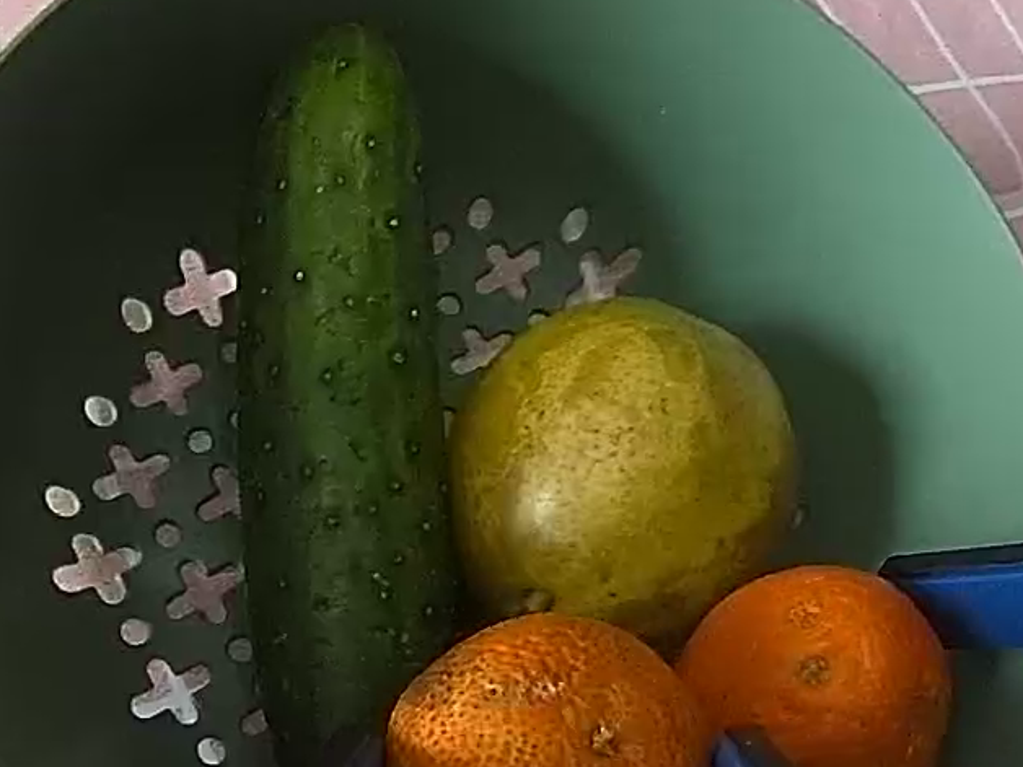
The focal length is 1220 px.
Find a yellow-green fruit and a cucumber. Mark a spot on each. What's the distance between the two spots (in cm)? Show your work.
Yellow-green fruit: at (623, 471), depth ≈ 19.5 cm
Cucumber: at (342, 433), depth ≈ 19.5 cm
Gap across the image ≈ 4.6 cm
Depth gap = 19.5 - 19.5 = 0.0 cm
Total distance = √(gap across the image² + depth gap²) = √(4.6² + 0.0²) = 4.6 cm
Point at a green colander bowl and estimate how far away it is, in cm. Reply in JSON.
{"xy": [632, 111], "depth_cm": 24.2}
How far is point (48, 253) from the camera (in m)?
0.188
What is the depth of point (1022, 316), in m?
0.211
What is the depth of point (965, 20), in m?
0.356
